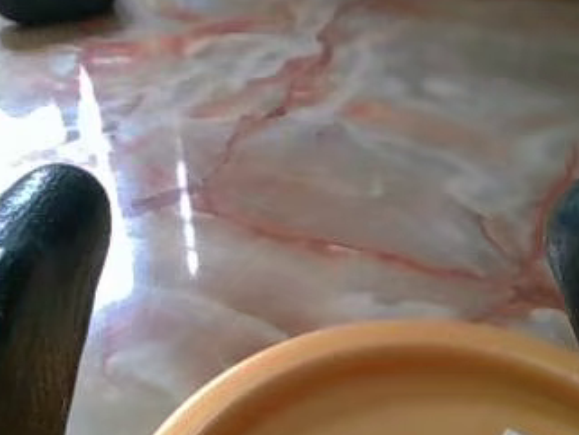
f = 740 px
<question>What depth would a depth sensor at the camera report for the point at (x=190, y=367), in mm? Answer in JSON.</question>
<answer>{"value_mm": 237}</answer>
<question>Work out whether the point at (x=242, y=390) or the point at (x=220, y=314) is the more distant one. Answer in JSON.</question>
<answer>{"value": "point at (x=220, y=314)"}</answer>
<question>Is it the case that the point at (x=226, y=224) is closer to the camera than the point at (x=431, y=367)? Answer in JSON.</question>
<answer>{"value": false}</answer>
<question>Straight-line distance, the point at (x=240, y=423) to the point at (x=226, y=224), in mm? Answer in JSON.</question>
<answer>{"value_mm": 151}</answer>
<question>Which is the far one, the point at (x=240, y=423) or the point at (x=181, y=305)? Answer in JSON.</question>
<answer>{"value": "point at (x=181, y=305)"}</answer>
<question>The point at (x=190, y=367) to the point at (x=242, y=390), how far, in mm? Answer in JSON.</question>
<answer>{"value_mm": 77}</answer>
